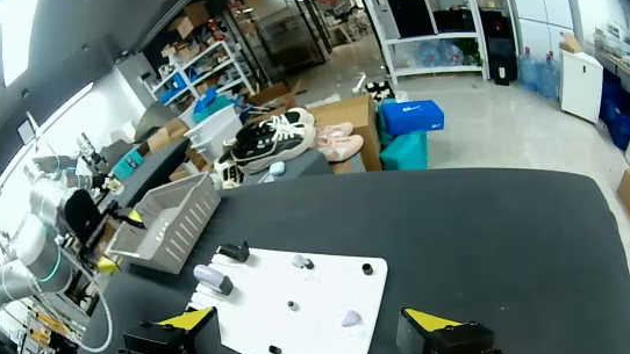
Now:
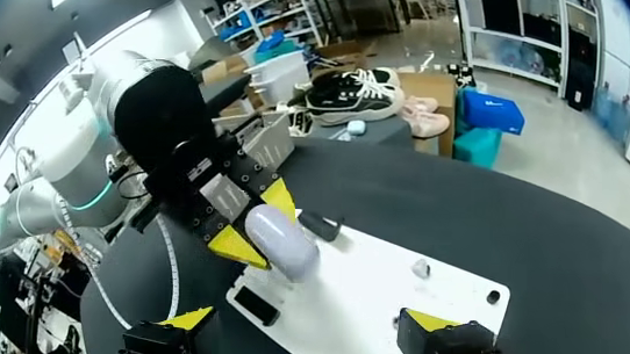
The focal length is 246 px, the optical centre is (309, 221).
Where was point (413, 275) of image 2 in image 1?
[299, 270]
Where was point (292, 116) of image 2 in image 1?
[226, 171]
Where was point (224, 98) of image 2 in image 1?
[169, 164]
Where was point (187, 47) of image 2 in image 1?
[131, 115]
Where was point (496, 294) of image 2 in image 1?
[368, 265]
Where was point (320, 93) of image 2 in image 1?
[243, 145]
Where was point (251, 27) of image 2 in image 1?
[187, 87]
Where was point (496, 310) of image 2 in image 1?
[375, 279]
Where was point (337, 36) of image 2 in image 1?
[267, 81]
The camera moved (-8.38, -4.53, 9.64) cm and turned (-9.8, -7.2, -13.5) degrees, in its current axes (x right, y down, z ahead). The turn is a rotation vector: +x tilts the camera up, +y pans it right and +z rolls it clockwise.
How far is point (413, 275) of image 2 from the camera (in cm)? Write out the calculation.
Match in image 1: (299, 270)
Lens distortion: too large to triangulate
Estimated depth ≈ 23.4 cm
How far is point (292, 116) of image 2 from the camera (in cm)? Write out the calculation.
Match in image 1: (226, 171)
Lens distortion: too large to triangulate
Estimated depth ≈ 84.0 cm
